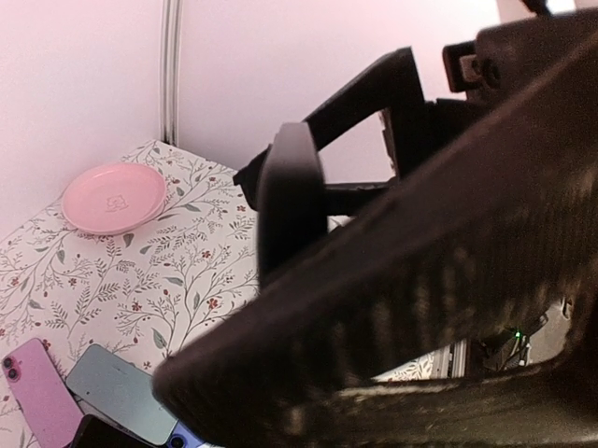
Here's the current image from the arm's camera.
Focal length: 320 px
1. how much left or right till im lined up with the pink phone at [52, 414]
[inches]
Left: 10.7 inches.
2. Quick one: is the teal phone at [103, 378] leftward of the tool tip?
Yes.
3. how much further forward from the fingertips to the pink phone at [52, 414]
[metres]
0.057 metres.
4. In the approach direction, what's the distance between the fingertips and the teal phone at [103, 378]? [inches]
4.7 inches.
